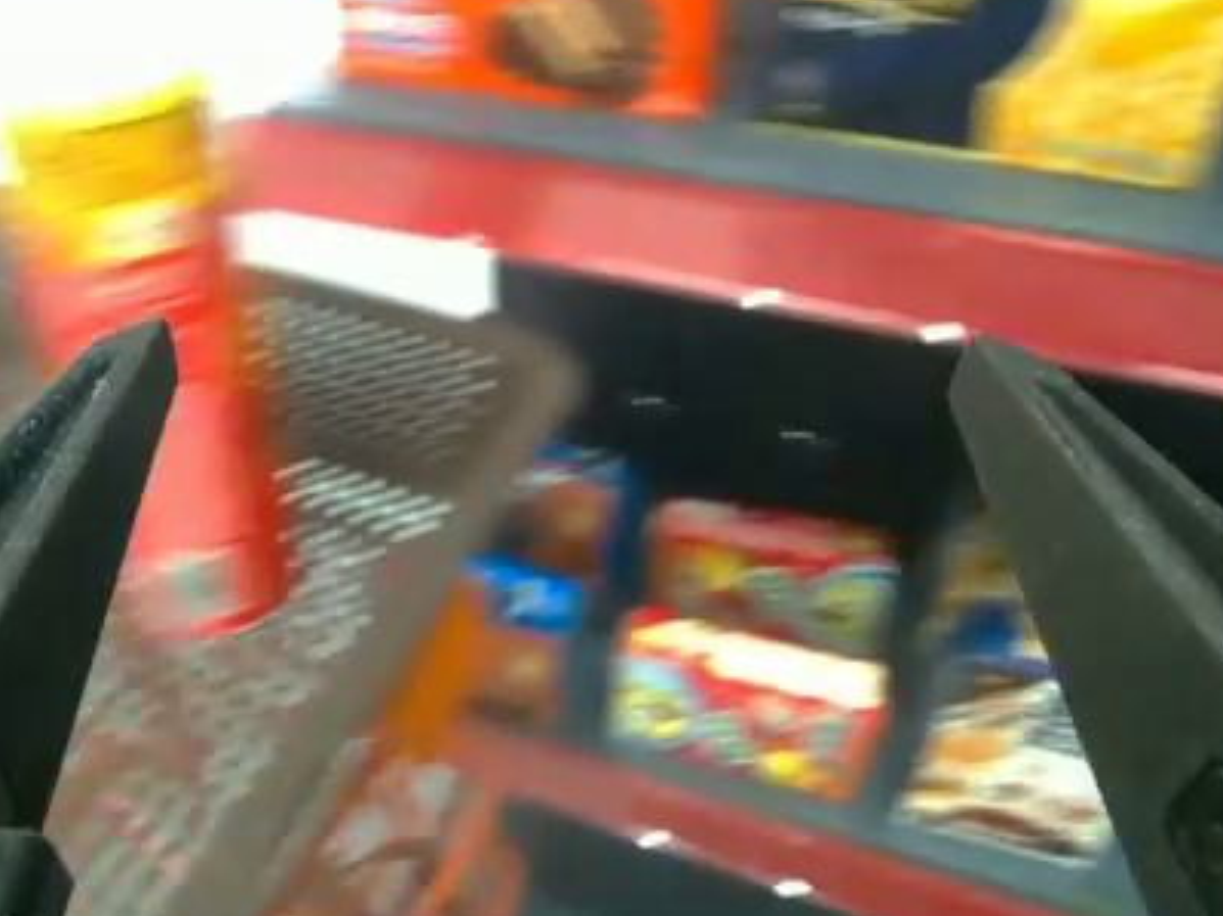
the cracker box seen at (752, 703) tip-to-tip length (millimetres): 145
